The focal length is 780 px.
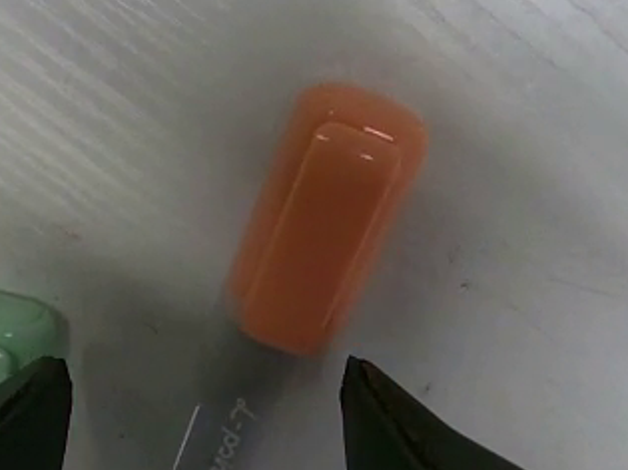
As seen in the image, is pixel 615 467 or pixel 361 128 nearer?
pixel 361 128

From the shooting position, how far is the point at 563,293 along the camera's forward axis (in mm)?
153

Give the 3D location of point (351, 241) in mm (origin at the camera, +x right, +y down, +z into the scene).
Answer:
(6, 1, 140)

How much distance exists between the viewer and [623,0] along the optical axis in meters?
0.136

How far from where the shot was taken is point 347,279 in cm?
14.4

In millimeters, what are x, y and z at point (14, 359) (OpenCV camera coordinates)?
(-58, 24, 147)

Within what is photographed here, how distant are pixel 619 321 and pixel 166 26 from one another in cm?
10.1

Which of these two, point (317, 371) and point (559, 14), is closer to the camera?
point (559, 14)

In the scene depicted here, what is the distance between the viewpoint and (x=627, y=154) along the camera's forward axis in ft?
0.473

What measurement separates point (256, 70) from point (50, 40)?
37 millimetres

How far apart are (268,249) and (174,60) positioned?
0.123 feet

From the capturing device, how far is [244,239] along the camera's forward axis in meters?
0.149

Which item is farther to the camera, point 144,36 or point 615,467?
point 615,467

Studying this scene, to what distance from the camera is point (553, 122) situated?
0.467 ft

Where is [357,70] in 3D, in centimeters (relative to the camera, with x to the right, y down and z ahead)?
(0.7, -2.8, 14.0)

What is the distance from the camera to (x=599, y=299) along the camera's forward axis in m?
0.153

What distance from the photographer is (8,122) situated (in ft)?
0.467

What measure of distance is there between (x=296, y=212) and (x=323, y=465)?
0.061 metres

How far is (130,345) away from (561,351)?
0.086 metres

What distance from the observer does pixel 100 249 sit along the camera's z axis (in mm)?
150
